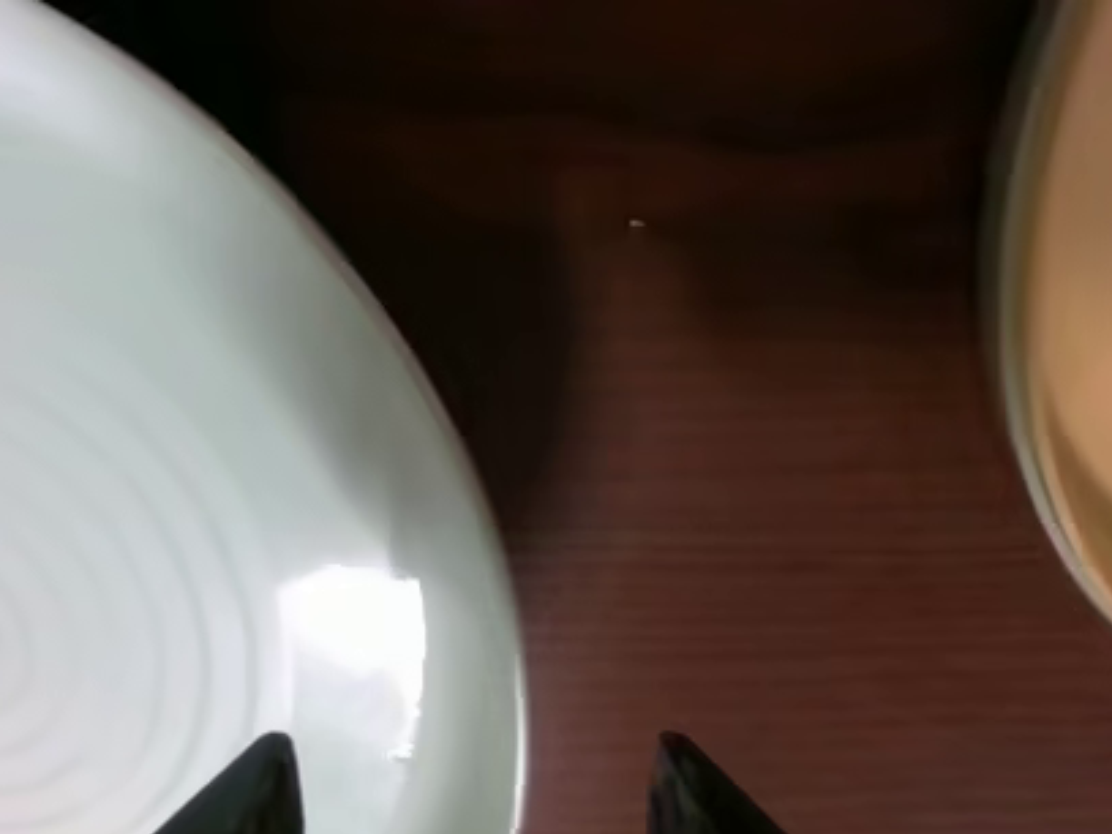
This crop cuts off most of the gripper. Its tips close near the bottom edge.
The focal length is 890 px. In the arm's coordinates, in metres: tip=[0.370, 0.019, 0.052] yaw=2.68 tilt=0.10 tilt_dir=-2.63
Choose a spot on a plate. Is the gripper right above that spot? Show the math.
Plate: pixel (44, 519)
Where the gripper would land: (445, 582)
Gap right in the image ≈ -0.067 m
Gap up in the image ≈ 0.009 m
Image right, in the arm's axes = (cos(yaw), sin(yaw)) = (cos(2.68), sin(2.68)) = (-0.895, 0.445)
Image up, in the arm's axes = (-sin(yaw), cos(yaw)) = (-0.445, -0.895)
Move = gap right × image right + gap up × image up = -0.067 × (-0.895, 0.445) + 0.009 × (-0.445, -0.895) = (0.056, -0.038) m
Target = tip + move = (0.370, 0.019) + (0.056, -0.038) = (0.426, -0.019) m
Distance to move = √(0.056² + (-0.038)²) = 0.068 m
Lined up (within 0.02 m)? 0.068 ≥ 0.02, so no
